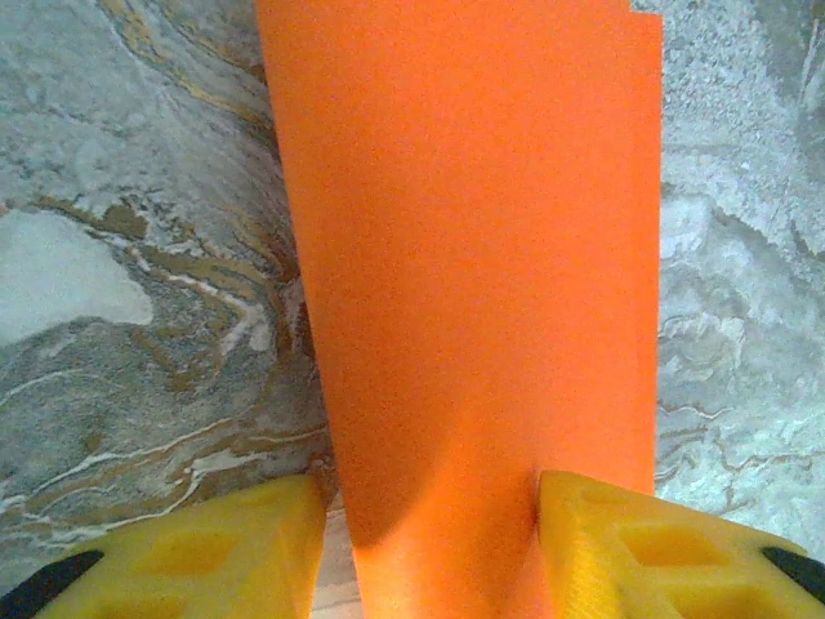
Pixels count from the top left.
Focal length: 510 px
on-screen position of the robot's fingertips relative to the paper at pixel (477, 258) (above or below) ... Below.
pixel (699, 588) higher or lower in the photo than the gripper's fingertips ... Lower.
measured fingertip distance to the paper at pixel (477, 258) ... 2 in.
